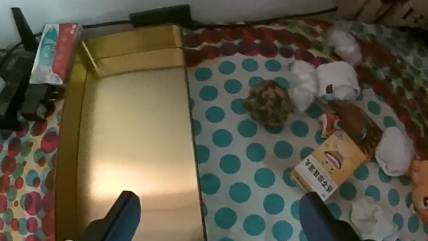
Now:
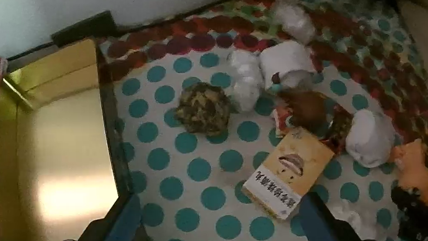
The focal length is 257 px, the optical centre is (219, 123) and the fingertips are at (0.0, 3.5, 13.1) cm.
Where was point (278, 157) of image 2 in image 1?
[323, 151]
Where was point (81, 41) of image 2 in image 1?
[164, 25]
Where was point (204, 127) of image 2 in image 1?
[268, 117]
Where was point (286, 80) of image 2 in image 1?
[337, 92]
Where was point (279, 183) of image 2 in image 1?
[322, 171]
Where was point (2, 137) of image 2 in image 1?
[72, 96]
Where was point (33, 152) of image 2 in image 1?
[97, 115]
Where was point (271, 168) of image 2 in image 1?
[318, 158]
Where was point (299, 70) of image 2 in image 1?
[347, 86]
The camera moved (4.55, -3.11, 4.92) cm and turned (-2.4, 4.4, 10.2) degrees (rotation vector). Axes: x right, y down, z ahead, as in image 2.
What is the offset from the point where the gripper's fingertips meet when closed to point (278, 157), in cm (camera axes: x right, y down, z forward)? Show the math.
Same point in image 1: (323, 151)
Lens distortion: small
Corrected for the turn = (323, 151) rotated by (2.4, -4.4, -10.2) degrees = (303, 123)
Parallax in y = 123 - 157 = -34 px
Pixels from centre = 123 - 123 = 0 px
Depth = (focal length * move down - pixels from centre * move ahead) / parallax = (257 * (-3.11) - 0 * 4.92) / (-34) = (-799.27 - 0) / (-34) = -799.27 / (-34) = 23.5 cm
Right of the camera ~ 5.6 cm
Down from the camera ~ 3.2 cm
From the fingertips = (right, down, depth) - fingertips = (5.6, 3.2, 23.5) - (0.0, 3.5, 13.1) = (5.6, -0.3, 10.4) cm
Is that point where the fingertips would close? no
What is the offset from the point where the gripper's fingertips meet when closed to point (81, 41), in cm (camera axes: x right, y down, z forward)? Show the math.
Same point in image 1: (164, 25)
Lens distortion: too large to triangulate
Depth by eye ~ 26.8 cm
Right of the camera ~ -16.7 cm
Down from the camera ~ -10.0 cm
From the fingertips = (right, down, depth) - fingertips = (-16.7, -10.0, 26.8) - (0.0, 3.5, 13.1) = (-16.7, -13.5, 13.7) cm
Is that point where the fingertips would close? no
